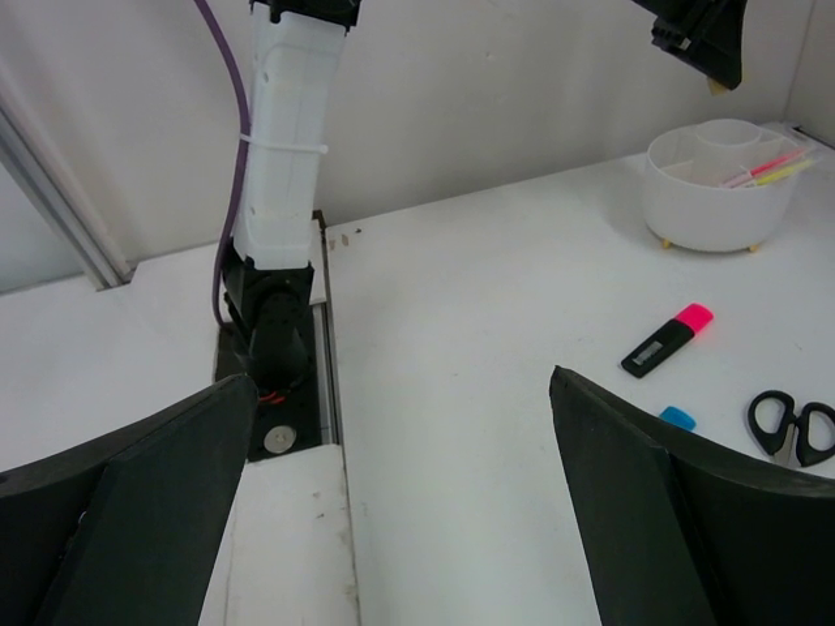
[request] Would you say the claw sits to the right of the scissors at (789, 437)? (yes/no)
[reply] no
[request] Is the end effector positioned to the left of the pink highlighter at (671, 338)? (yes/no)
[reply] yes
